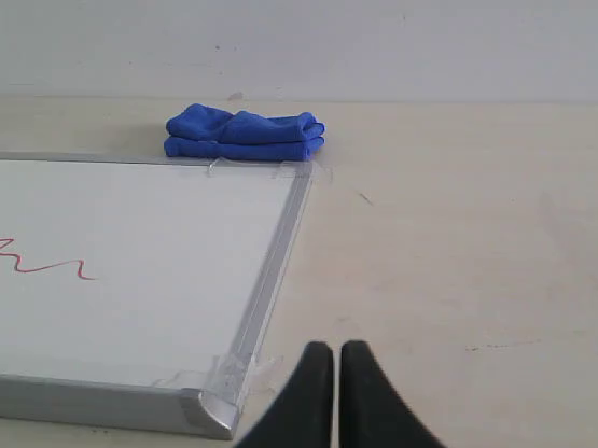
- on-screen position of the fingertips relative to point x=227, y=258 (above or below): below
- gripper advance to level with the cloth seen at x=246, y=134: 43.3 centimetres
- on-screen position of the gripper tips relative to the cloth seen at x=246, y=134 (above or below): below
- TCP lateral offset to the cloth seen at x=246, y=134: left: 9.1 centimetres
